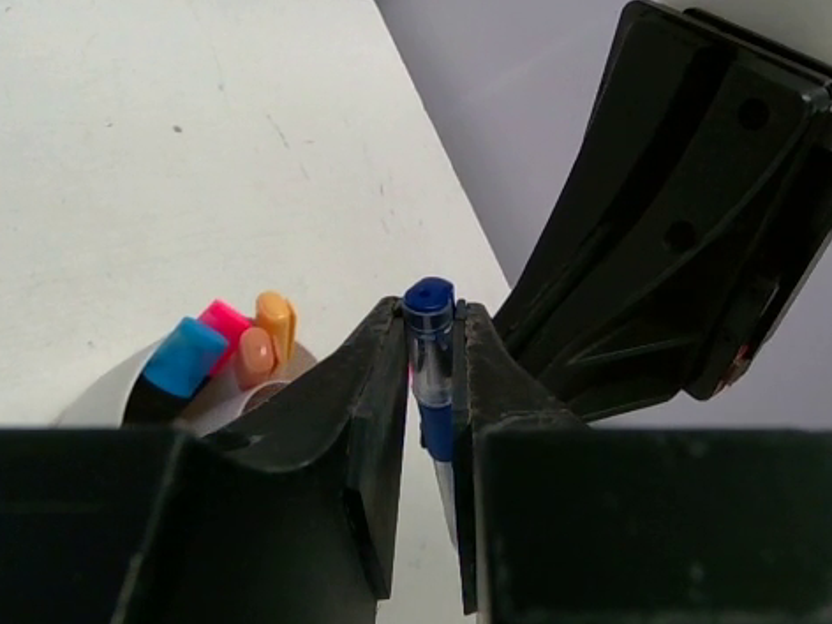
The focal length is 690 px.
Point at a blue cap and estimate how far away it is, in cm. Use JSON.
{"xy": [191, 351], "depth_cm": 32.5}
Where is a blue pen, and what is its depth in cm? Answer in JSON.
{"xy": [429, 302], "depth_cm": 13.0}
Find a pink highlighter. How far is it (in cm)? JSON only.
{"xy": [230, 321], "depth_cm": 34.7}
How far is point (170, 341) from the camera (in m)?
0.324
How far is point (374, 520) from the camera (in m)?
0.092
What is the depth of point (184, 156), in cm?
51.8
